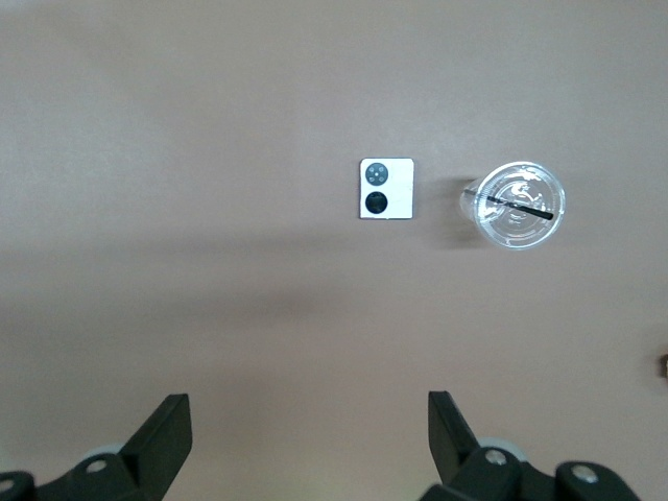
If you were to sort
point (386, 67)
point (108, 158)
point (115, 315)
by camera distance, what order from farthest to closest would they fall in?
point (115, 315)
point (108, 158)
point (386, 67)

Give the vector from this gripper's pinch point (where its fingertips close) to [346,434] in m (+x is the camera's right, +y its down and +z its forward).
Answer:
(0.026, 0.236, 0.489)

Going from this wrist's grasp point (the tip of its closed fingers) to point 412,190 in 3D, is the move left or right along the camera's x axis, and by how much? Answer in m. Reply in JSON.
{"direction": "right", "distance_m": 0.121}

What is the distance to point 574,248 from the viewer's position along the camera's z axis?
22.99 inches

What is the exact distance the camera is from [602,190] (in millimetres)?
568

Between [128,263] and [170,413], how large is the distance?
0.557 metres

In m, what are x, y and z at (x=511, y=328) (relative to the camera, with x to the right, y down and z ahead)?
(0.265, 0.115, 0.609)

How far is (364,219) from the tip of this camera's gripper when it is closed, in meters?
0.445

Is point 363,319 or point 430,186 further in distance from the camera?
point 363,319

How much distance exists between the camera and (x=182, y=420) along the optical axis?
14.3cm

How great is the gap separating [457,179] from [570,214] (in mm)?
171

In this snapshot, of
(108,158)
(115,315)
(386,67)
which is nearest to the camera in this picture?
(386,67)

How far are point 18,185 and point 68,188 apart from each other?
79 millimetres

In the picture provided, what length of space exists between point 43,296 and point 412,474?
2.171 ft

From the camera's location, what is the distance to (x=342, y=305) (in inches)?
24.25

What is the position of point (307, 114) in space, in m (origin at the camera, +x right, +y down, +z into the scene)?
(-0.041, -0.196, 0.572)

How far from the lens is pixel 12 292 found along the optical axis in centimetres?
63.9

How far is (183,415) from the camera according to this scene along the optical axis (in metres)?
0.145

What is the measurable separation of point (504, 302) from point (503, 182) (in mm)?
234

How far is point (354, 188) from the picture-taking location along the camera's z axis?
586 mm

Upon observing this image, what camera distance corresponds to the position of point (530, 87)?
550 mm

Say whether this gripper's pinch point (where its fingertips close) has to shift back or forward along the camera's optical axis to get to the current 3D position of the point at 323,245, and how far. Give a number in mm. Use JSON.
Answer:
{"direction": "forward", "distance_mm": 439}

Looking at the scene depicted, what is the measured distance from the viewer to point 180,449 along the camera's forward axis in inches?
5.54

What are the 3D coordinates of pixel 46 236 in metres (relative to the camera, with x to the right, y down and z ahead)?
(-0.450, -0.024, 0.620)

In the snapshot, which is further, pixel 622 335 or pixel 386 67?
pixel 622 335

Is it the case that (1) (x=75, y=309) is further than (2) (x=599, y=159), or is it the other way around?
(1) (x=75, y=309)

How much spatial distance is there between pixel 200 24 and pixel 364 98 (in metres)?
0.251
